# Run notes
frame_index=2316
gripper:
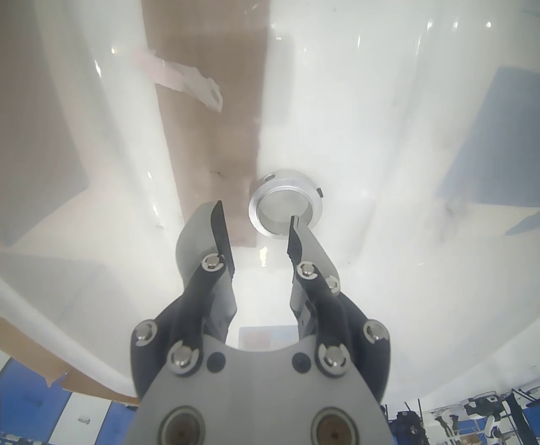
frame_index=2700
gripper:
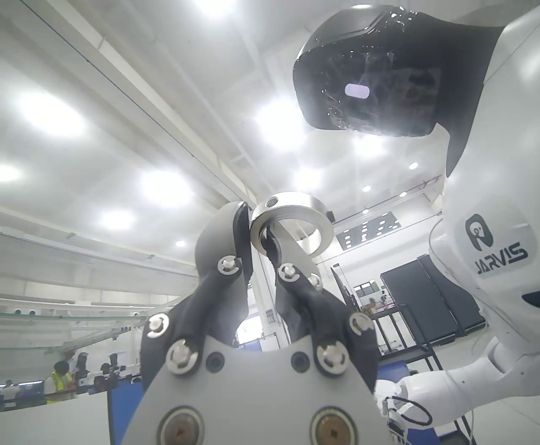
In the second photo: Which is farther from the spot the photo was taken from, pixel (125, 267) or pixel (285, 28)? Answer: Pixel (125, 267)
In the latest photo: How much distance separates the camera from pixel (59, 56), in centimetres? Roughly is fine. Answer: 280 cm
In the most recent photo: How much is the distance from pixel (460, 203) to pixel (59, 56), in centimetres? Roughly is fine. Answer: 501 cm
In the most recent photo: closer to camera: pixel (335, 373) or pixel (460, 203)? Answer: Pixel (335, 373)
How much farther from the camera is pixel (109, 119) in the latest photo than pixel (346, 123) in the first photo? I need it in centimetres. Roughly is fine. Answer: 360 cm
